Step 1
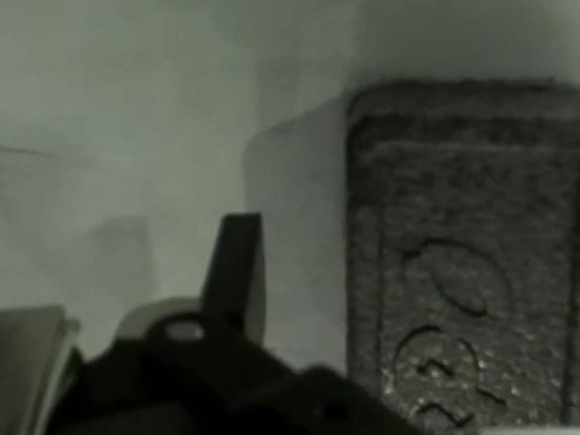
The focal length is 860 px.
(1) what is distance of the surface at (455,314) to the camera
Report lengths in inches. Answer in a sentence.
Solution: From where the picture was taken, the surface at (455,314) is about 6.5 inches away.
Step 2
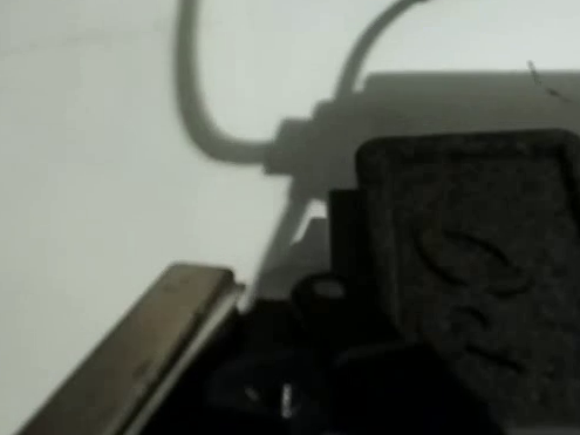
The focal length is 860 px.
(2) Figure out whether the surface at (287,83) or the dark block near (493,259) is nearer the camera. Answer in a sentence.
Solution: In the comparison between the dark block near (493,259) and the surface at (287,83), the closer to the camera is the dark block near (493,259).
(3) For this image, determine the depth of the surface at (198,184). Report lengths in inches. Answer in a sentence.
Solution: By my estimate, the surface at (198,184) is 9.6 inches from the camera.
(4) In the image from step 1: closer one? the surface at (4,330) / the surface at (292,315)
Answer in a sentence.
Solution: Weighing the surface at (4,330) against the surface at (292,315) for camera distance, the nearer is the surface at (4,330).
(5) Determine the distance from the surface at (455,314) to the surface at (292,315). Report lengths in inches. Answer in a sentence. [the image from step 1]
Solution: Measured in 3D, the distance from the surface at (455,314) to the surface at (292,315) is 1.8 inches.
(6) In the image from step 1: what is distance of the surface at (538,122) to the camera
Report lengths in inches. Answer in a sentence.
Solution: The estimated depth of the surface at (538,122) from the camera is 6.1 inches.
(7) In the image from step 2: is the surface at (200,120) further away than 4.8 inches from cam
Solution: yes
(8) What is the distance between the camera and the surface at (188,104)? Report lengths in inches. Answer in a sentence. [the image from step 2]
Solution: Relative to the camera, the surface at (188,104) sits at a depth of 10.8 inches.
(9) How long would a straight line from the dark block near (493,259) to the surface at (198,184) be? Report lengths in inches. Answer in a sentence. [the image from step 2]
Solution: The actual distance between the dark block near (493,259) and the surface at (198,184) is close to 4.4 inches.
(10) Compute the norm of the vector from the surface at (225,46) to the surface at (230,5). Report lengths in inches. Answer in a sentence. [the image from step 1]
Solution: Measured in 3D, the distance from the surface at (225,46) to the surface at (230,5) is 0.3 inches.
